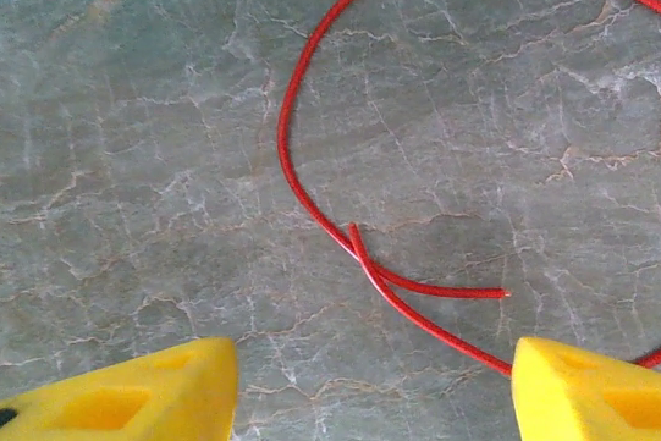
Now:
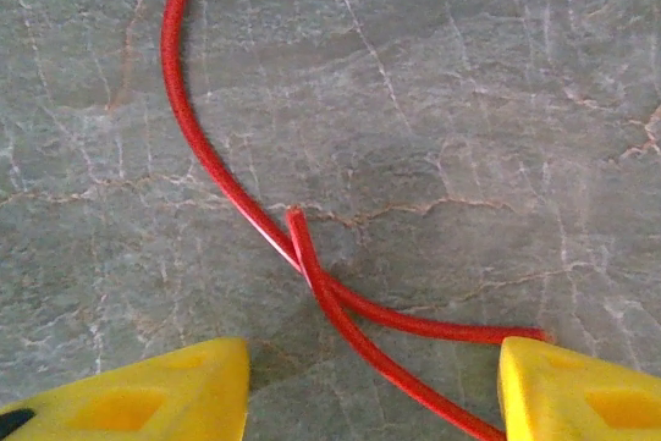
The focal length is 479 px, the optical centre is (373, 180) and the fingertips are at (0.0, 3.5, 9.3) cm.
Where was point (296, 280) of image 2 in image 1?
[356, 266]
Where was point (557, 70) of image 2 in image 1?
[501, 132]
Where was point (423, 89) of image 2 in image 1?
[421, 151]
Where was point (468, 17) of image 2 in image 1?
[445, 107]
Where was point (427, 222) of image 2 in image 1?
[429, 228]
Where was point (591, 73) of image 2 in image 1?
[523, 132]
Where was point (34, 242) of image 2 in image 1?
[216, 252]
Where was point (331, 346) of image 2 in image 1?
[379, 304]
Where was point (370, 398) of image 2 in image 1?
[403, 335]
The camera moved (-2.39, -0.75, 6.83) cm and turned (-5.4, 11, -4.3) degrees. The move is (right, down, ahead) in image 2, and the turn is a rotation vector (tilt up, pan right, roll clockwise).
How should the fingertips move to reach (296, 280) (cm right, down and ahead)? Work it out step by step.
Same point in image 1: (356, 266)
Lens distortion: small
With the camera's turn undone = (356, 266) rotated by (5.4, -11, 4.3) degrees = (258, 217)
Shift in y = 217 - 280 = -63 px
Pixels from centre = 217 - 180 = 37 px
Depth = (focal length * move down - pixels from centre * move ahead) / shift = (479 * (-0.75) - 37 * 6.83) / (-63) = (-359.25 - 252.71) / (-63) = -611.96 / (-63) = 9.7 cm
Right of the camera = (x - centre x) * depth / focal length = (296 - 373) * 9.7 / 479 = -1.6 cm
Down from the camera = (y - centre y) * depth / focal length = (280 - 180) * 9.7 / 479 = 2.0 cm
Offset = (right, down, depth) - fingertips = (-1.6, 2.0, 9.7) - (0.0, 3.5, 9.3) = (-1.6, -1.5, 0.4) cm
Is that point where the fingertips would close? maybe
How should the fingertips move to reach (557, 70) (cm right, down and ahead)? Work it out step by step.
Same point in image 1: (501, 132)
Lens distortion: small
With the camera's turn undone = (501, 132) rotated by (5.4, -11, 4.3) degrees = (412, 94)
Shift in x = 412 - 557 = -145 px
Pixels from centre = 412 - 373 = 39 px
Depth = (focal length * move right - pixels from centre * move ahead) / shift = (479 * (-2.39) - 39 * 6.83) / (-145) = (-1144.81 - 266.37) / (-145) = -1411.18 / (-145) = 9.7 cm
Right of the camera = (x - centre x) * depth / focal length = (557 - 373) * 9.7 / 479 = 3.7 cm
Down from the camera = (y - centre y) * depth / focal length = (70 - 180) * 9.7 / 479 = -2.2 cm
Offset = (right, down, depth) - fingertips = (3.7, -2.2, 9.7) - (0.0, 3.5, 9.3) = (3.7, -5.7, 0.4) cm
Is that point where the fingertips would close? no
